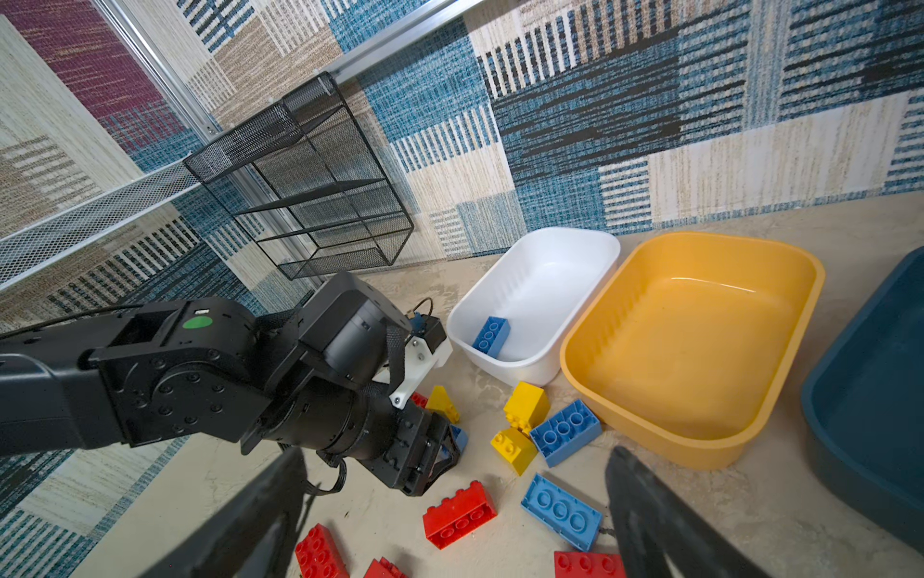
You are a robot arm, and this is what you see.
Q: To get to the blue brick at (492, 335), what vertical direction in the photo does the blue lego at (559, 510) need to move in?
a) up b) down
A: a
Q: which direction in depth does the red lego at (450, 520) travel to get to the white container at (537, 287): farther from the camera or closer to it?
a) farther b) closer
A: a
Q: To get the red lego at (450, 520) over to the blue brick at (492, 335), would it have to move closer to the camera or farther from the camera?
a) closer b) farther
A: b
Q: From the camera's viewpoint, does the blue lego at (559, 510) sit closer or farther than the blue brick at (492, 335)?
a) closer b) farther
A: a
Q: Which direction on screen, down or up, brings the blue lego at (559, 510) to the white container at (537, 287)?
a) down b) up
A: b
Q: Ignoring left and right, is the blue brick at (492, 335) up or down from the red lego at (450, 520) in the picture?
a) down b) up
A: b
